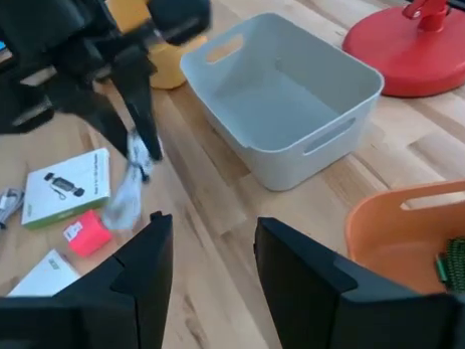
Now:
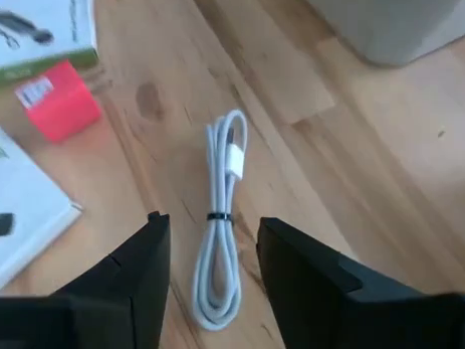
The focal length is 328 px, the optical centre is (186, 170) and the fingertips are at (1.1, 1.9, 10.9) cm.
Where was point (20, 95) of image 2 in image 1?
[65, 233]
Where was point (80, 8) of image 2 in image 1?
[100, 172]
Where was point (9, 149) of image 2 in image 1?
[60, 264]
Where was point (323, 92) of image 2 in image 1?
[241, 211]
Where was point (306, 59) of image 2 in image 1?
[232, 190]
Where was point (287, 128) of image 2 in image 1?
[218, 237]
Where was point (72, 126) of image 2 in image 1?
[94, 246]
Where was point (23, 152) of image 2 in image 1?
[68, 265]
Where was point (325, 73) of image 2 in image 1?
[242, 198]
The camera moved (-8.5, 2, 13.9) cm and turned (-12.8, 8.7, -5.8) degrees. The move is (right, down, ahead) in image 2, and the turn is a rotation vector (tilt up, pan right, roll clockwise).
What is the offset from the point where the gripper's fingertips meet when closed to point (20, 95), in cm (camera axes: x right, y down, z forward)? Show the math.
Match in image 1: (65, 233)
Lens distortion: small
With the camera's turn undone = (65, 233) rotated by (12.8, -8.7, 5.8) degrees = (4, 145)
Parallax in y = 145 − 95 = 50 px
Pixels from centre = 145 − 170 = -25 px
Depth = (focal length × move down − pixels from centre × move ahead) / parallax = (328 × 2 − (-25) × 13.9) / 50 = (656 − (-347.5)) / 50 = 1003.5 / 50 = 20.1 cm
Right of the camera = (x − centre x) × depth / focal length = (20 − 186) × 20.1 / 328 = -10.2 cm
Down from the camera = (y − centre y) × depth / focal length = (95 − 170) × 20.1 / 328 = -4.6 cm
Offset = (right, down, depth) − fingertips = (-10.2, -4.6, 20.1) − (1.1, 1.9, 10.9) = (-11.3, -6.5, 9.2) cm
If I closed now, would that point be between the fingertips? no
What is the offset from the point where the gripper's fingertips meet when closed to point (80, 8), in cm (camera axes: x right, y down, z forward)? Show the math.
Match in image 1: (100, 172)
Lens distortion: small
With the camera's turn undone = (100, 172) rotated by (12.8, -8.7, 5.8) degrees = (45, 83)
Parallax in y = 83 − 8 = 75 px
Pixels from centre = 83 − 170 = -87 px
Depth = (focal length × move down − pixels from centre × move ahead) / parallax = (328 × 2 − (-87) × 13.9) / 75 = (656 − (-1209.3)) / 75 = 1865.3 / 75 = 24.9 cm
Right of the camera = (x − centre x) × depth / focal length = (80 − 186) × 24.9 / 328 = -8.0 cm
Down from the camera = (y − centre y) × depth / focal length = (8 − 170) × 24.9 / 328 = -12.3 cm
Offset = (right, down, depth) − fingertips = (-8.0, -12.3, 24.9) − (1.1, 1.9, 10.9) = (-9.1, -14.2, 14.0) cm
If I closed now, would that point be between the fingertips? no
